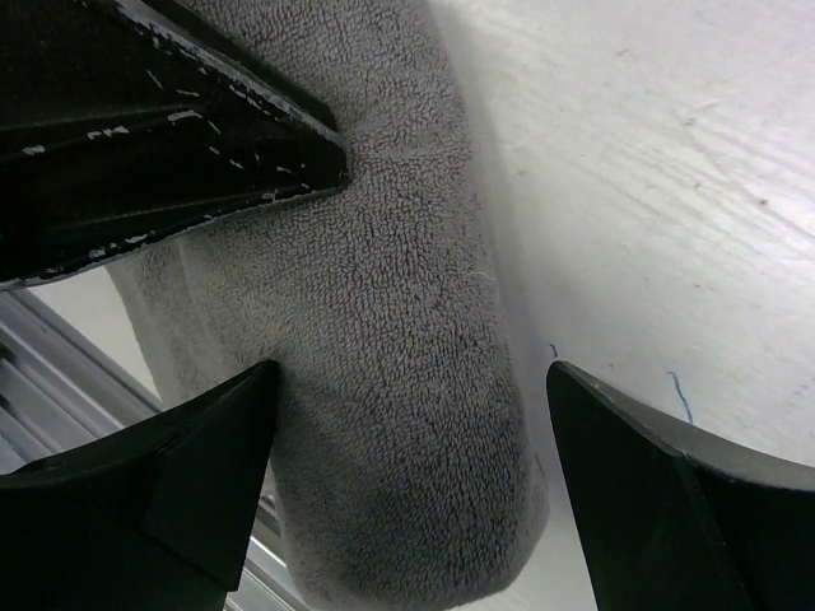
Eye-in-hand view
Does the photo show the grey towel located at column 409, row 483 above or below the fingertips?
below
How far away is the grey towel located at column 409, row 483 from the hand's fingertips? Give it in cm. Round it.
3 cm
